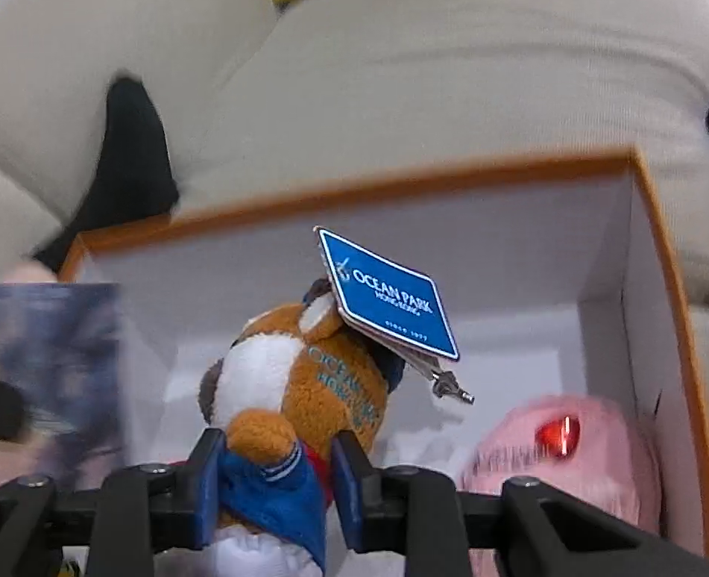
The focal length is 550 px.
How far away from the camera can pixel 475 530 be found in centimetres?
8.3

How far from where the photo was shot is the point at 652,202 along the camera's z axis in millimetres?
174

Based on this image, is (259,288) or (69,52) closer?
(259,288)

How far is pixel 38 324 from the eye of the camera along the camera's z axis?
0.503 ft

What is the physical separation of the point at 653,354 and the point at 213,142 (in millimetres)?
439

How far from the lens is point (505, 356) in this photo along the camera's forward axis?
0.268 m

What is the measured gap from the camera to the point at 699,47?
0.358 meters

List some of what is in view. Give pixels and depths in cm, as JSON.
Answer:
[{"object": "beige sofa", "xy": [440, 55], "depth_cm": 44.8}, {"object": "blue tag", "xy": [388, 294], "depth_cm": 15.1}, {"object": "pink pouch", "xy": [574, 458], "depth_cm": 19.0}, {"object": "brown plush toy", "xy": [291, 376], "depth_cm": 13.0}]

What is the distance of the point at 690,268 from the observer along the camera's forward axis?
0.934 ft

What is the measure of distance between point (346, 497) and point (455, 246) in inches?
6.41

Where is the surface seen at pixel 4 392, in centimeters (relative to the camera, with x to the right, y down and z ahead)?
(-9.9, 3.0, 13.1)

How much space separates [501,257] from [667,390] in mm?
100

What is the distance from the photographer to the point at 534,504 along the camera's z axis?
7.7cm

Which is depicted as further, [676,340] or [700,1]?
[700,1]

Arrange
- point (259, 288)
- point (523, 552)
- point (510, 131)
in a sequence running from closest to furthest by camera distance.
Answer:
point (523, 552), point (259, 288), point (510, 131)

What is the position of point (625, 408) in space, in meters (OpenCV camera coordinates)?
(0.128, 0.054, 0.229)

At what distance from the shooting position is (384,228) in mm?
240

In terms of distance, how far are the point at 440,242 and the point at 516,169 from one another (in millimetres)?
52
